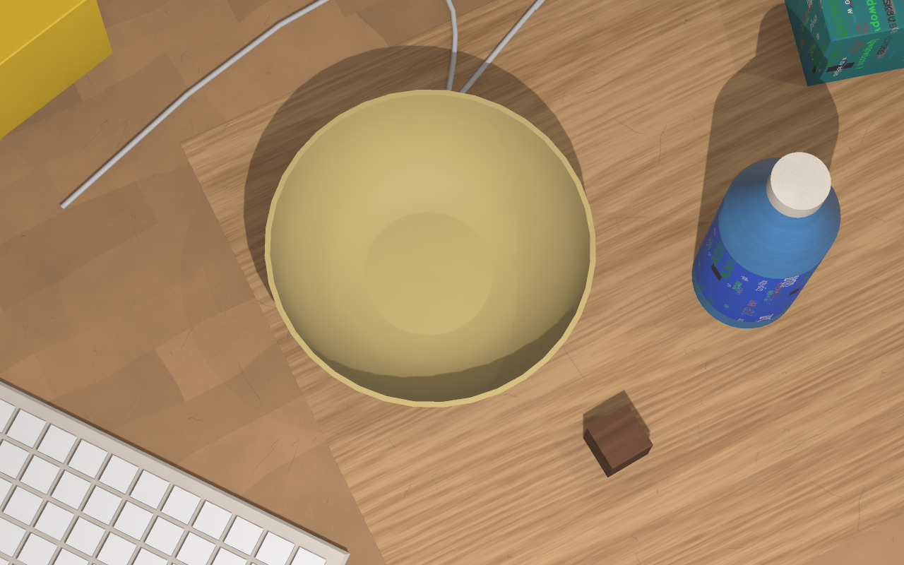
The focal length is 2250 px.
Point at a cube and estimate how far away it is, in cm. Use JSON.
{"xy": [617, 441], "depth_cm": 122.4}
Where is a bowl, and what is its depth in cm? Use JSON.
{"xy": [430, 248], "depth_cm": 127.3}
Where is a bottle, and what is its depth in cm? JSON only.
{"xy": [766, 240], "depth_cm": 114.0}
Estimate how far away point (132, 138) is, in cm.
129.0
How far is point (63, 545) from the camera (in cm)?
121.2
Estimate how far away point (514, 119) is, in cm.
123.8
